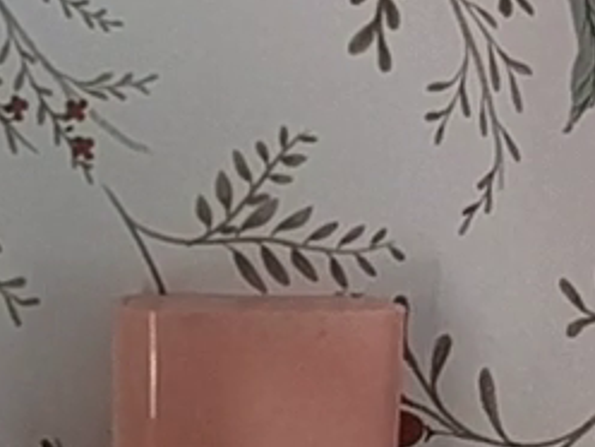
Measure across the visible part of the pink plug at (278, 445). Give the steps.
Actual size ≈ 4.0 cm
Edges: (113, 445), (399, 445)
Size in pixels = 399 - 113 = 286 px
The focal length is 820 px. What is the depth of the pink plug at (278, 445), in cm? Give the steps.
Depth = focal length * actual size / size in pixels = 820 * 4.0 / 286 = 11.5 cm
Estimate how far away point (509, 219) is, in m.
0.137
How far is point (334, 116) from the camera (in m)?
0.137
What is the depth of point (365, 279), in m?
0.136
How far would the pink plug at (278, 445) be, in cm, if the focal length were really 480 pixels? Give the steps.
Depth = focal length * actual size / size in pixels = 480 * 4.0 / 286 = 6.7 cm
